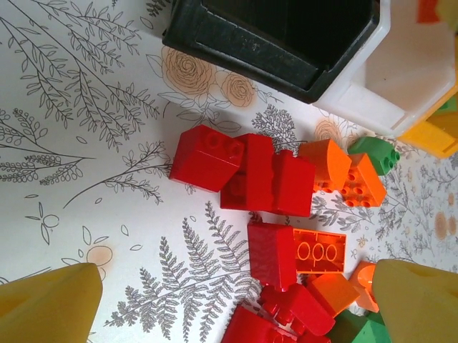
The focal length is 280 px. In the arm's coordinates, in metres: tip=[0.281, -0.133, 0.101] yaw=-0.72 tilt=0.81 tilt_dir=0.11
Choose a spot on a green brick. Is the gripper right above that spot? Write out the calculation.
Green brick: at (383, 156)
Going straight down, the gripper lands at: (152, 244)
Gap right in the image ≈ 0.210 m
Gap up in the image ≈ 0.064 m
Image right, in the arm's axes = (cos(yaw), sin(yaw)) = (cos(-0.72), sin(-0.72)) = (0.752, -0.659)
Image up, in the arm's axes = (-sin(yaw), cos(yaw)) = (0.659, 0.752)
Move = gap right × image right + gap up × image up = 0.210 × (0.752, -0.659) + 0.064 × (0.659, 0.752) = (0.200, -0.090) m
Goal = tip + move = (0.281, -0.133) + (0.200, -0.090) = (0.481, -0.223) m
Distance to move = √(0.200² + (-0.090)²) = 0.219 m
Lined up (within 0.02 m)? 0.219 ≥ 0.02, so no
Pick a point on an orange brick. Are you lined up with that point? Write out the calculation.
Orange brick: at (363, 189)
Going straight down, the gripper lands at: (152, 244)
Gap right in the image ≈ 0.174 m
Gap up in the image ≈ 0.033 m
Image right, in the arm's axes = (cos(yaw), sin(yaw)) = (cos(-0.72), sin(-0.72)) = (0.752, -0.659)
Image up, in the arm's axes = (-sin(yaw), cos(yaw)) = (0.659, 0.752)
Move = gap right × image right + gap up × image up = 0.174 × (0.752, -0.659) + 0.033 × (0.659, 0.752) = (0.153, -0.090) m
Goal = tip + move = (0.281, -0.133) + (0.153, -0.090) = (0.434, -0.223) m
Distance to move = √(0.153² + (-0.090)²) = 0.178 m
Lined up (within 0.02 m)? 0.178 ≥ 0.02, so no
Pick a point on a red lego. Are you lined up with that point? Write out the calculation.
Red lego: at (209, 156)
Going straight down, the gripper lands at: (152, 244)
Gap right in the image ≈ 0.022 m
Gap up in the image ≈ 0.050 m
Image right, in the arm's axes = (cos(yaw), sin(yaw)) = (cos(-0.72), sin(-0.72)) = (0.752, -0.659)
Image up, in the arm's axes = (-sin(yaw), cos(yaw)) = (0.659, 0.752)
Move = gap right × image right + gap up × image up = 0.022 × (0.752, -0.659) + 0.050 × (0.659, 0.752) = (0.049, 0.023) m
Goal = tip + move = (0.281, -0.133) + (0.049, 0.023) = (0.330, -0.110) m
Distance to move = √(0.049² + 0.023²) = 0.054 m
Lined up (within 0.02 m)? 0.054 ≥ 0.02, so no
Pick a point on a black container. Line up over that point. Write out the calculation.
Black container: at (283, 32)
Going straight down, the gripper lands at: (152, 244)
Gap right in the image ≈ 0.107 m
Gap up in the image ≈ 0.167 m
Image right, in the arm's axes = (cos(yaw), sin(yaw)) = (cos(-0.72), sin(-0.72)) = (0.752, -0.659)
Image up, in the arm's axes = (-sin(yaw), cos(yaw)) = (0.659, 0.752)
Move = gap right × image right + gap up × image up = 0.107 × (0.752, -0.659) + 0.167 × (0.659, 0.752) = (0.191, 0.055) m
Goal = tip + move = (0.281, -0.133) + (0.191, 0.055) = (0.472, -0.078) m
Distance to move = √(0.191² + 0.055²) = 0.199 m
Already lined up (within 0.02 m)? 0.199 ≥ 0.02, so no
